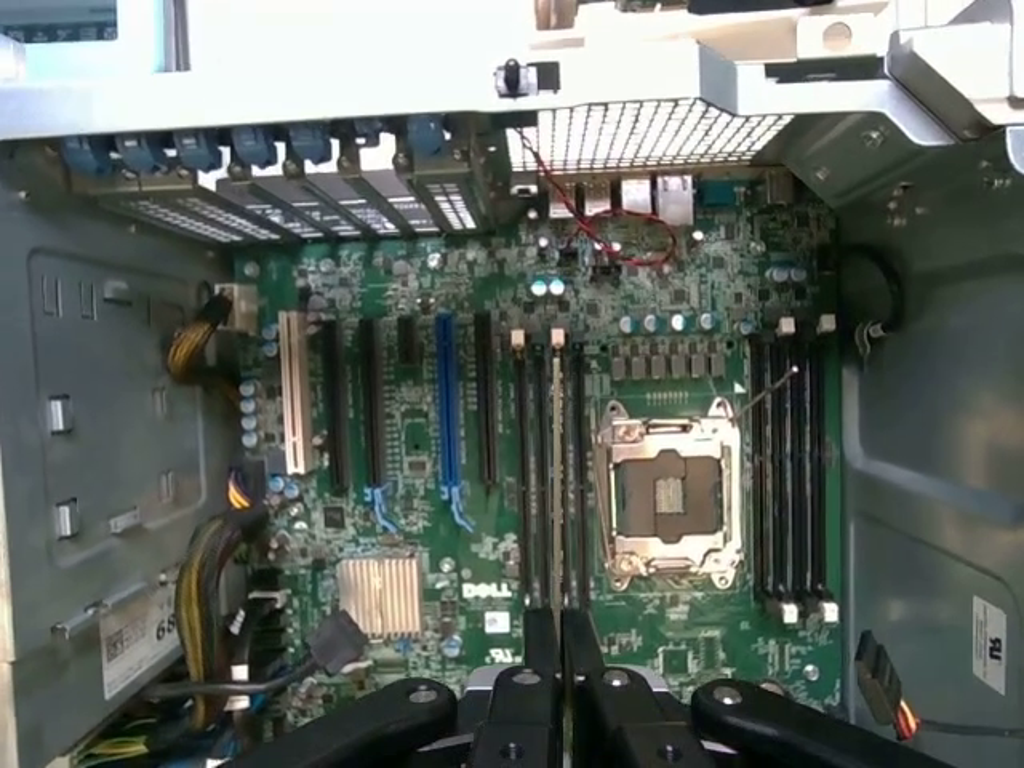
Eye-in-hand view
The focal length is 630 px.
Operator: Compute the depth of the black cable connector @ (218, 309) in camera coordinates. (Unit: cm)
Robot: 28.8
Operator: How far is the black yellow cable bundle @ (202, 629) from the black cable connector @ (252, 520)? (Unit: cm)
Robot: 4.9
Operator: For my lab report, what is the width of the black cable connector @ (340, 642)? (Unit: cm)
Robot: 2.4
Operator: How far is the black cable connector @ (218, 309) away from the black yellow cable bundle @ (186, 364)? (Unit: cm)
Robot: 2.9
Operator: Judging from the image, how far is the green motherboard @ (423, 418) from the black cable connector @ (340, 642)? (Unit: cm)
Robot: 11.9
